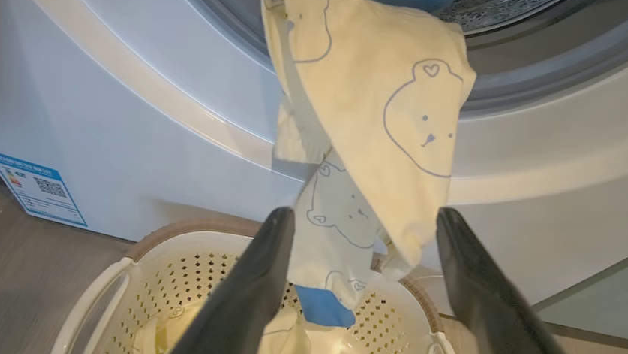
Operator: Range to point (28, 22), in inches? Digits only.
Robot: 9.2
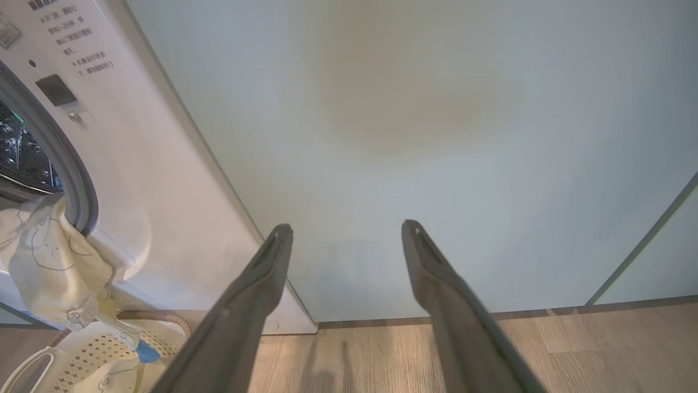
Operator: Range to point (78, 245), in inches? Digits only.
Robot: 12.5
